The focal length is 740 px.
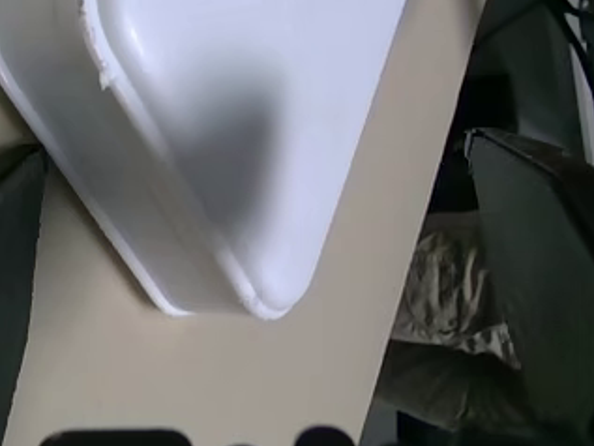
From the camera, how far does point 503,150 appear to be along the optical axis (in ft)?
0.385

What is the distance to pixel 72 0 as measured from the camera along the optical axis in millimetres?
107

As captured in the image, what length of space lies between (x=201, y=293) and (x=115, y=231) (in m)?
0.022

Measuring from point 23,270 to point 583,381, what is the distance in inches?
3.02

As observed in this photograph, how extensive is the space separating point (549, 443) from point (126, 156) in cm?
8.3

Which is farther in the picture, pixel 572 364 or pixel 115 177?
pixel 115 177

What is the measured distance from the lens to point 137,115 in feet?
0.389

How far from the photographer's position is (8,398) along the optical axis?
10.0 centimetres

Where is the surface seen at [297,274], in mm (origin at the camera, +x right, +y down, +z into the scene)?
(0, 11, 165)

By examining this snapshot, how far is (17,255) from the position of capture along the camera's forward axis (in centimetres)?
10.8

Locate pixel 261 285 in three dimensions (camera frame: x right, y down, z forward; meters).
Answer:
(-0.007, 0.012, 0.151)

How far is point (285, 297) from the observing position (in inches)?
6.29

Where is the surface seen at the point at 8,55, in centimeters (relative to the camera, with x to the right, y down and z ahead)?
(-4.9, -2.8, 11.9)

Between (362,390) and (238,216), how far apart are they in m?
0.172

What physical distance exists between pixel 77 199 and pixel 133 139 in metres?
0.033

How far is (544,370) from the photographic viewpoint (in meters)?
0.103

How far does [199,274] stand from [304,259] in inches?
1.12

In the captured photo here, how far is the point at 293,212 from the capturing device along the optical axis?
0.536ft

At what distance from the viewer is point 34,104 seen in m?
0.125
